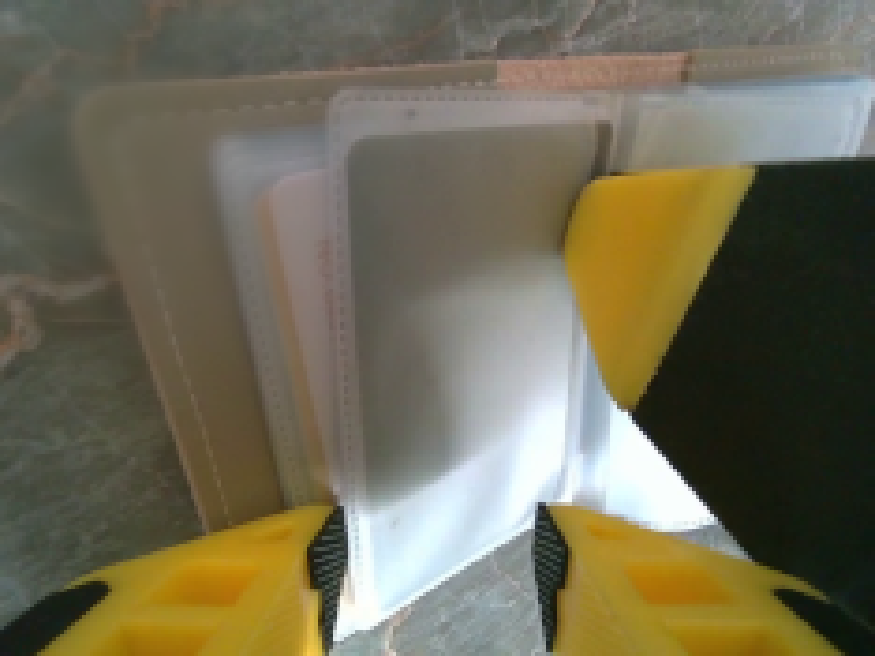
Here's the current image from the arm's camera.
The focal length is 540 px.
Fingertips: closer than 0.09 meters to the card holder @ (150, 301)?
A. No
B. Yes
B
